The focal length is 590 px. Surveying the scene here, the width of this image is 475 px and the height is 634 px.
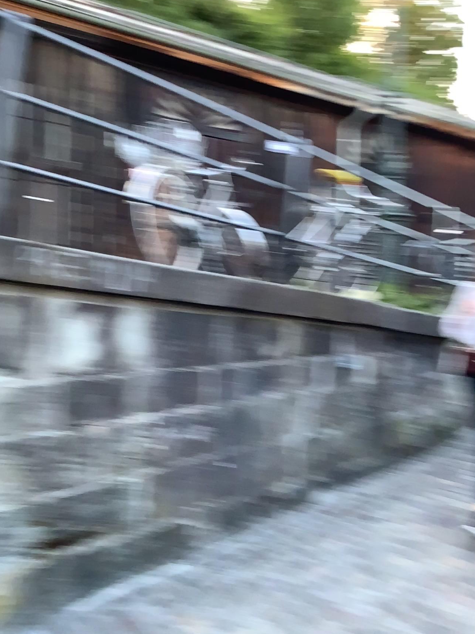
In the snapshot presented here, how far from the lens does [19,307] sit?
2.46 m

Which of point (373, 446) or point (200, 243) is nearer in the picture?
point (200, 243)

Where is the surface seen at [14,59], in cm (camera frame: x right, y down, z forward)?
(-95, -110, 251)

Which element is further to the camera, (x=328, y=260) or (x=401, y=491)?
(x=328, y=260)

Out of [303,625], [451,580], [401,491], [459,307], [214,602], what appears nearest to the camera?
[303,625]

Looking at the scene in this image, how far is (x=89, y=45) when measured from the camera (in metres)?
2.82

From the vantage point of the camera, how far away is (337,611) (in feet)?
8.55

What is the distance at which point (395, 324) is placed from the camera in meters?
4.40

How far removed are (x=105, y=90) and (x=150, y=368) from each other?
4.99 feet

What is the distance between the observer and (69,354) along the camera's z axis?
2635mm

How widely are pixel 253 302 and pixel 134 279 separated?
864 millimetres

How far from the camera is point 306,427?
3.89 metres

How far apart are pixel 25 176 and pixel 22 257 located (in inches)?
18.7

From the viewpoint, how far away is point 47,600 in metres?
2.60

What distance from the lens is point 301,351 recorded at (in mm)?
3822

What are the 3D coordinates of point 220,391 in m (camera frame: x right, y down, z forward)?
(-0.10, 0.41, 3.31)

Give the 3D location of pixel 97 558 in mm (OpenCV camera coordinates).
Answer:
(-648, 1117, 2777)

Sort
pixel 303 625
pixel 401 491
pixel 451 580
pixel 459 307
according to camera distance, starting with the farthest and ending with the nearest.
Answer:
1. pixel 401 491
2. pixel 459 307
3. pixel 451 580
4. pixel 303 625

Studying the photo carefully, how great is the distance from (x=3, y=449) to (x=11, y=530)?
13.5 inches

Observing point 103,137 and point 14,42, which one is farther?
point 103,137

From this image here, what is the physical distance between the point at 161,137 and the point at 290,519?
2425mm

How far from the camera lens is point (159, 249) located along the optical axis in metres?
3.80

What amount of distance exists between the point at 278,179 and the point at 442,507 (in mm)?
2311
